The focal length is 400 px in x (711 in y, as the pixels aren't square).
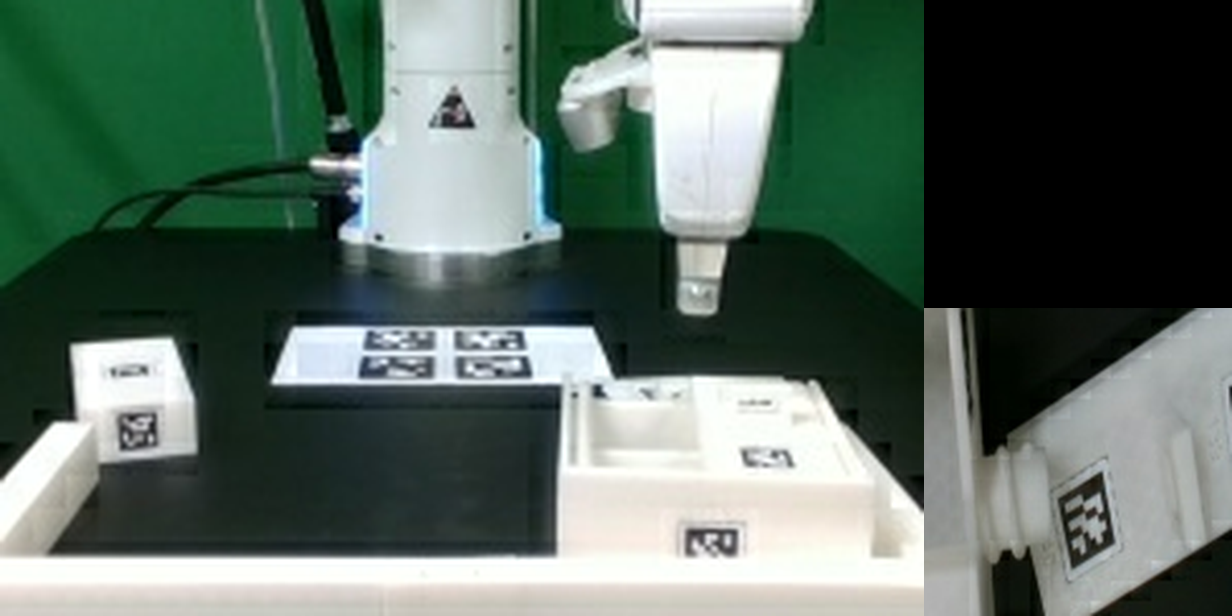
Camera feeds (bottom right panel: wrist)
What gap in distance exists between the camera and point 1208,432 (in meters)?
0.175

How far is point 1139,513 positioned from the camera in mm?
176

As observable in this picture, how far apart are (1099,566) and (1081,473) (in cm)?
2.6

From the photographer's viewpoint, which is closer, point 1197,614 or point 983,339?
point 983,339

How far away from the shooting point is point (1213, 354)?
0.559 ft

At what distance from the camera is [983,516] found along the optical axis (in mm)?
135

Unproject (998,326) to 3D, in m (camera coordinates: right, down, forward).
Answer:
(-0.033, -0.032, 0.164)

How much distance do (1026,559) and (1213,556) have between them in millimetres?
89

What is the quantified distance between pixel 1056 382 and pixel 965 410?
55 millimetres

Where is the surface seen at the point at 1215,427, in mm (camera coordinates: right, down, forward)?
(57, -8, 175)

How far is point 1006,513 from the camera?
136mm

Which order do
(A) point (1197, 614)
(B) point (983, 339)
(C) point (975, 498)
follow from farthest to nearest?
1. (A) point (1197, 614)
2. (B) point (983, 339)
3. (C) point (975, 498)

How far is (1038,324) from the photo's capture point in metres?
0.167

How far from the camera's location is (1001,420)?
0.170 metres

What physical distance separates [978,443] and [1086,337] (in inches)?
2.08

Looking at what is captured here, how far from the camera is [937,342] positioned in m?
0.160

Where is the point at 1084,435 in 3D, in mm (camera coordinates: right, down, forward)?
(3, -6, 167)

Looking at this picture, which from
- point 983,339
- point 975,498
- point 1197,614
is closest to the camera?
point 975,498

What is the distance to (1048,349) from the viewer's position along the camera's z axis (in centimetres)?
16.9

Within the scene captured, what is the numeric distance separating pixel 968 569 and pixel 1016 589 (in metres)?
0.065

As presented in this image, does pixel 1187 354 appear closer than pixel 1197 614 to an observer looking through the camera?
Yes
